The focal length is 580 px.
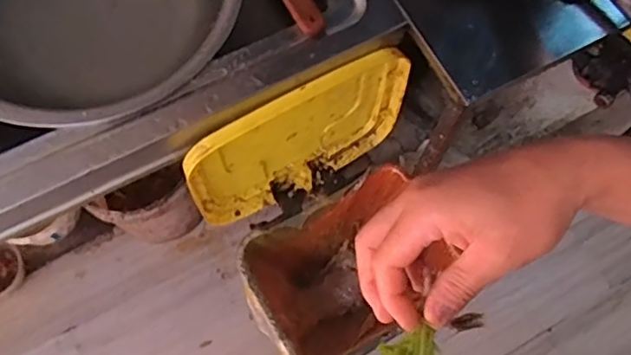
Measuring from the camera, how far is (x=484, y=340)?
1.384 meters

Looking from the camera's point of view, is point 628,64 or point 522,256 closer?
point 522,256

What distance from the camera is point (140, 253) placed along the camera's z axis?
1.426m

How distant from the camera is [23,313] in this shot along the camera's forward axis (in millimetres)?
1351

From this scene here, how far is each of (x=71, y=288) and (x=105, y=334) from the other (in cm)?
14.1

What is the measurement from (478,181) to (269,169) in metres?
0.668

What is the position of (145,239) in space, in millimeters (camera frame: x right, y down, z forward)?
(-419, 153, 1423)

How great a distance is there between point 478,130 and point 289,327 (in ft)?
1.995

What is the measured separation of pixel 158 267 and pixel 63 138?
779mm

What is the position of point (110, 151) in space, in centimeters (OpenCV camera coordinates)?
(-24.5, -3.1, 69.0)

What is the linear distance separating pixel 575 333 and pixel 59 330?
1.229 m

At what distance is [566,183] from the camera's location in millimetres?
328

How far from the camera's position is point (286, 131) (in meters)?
0.903

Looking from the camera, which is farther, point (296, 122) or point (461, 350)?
point (461, 350)

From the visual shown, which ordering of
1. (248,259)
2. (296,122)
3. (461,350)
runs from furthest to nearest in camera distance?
(461,350)
(248,259)
(296,122)

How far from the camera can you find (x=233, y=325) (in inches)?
54.58

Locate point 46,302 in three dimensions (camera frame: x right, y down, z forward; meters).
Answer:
(-0.638, 0.297, 1.370)

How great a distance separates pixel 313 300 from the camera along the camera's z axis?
3.953ft

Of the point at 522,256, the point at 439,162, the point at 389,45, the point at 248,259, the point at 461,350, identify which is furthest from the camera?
the point at 461,350

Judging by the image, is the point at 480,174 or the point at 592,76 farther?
the point at 592,76

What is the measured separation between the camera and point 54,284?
1389 millimetres

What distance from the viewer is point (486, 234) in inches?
13.13

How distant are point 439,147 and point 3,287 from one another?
1059 millimetres
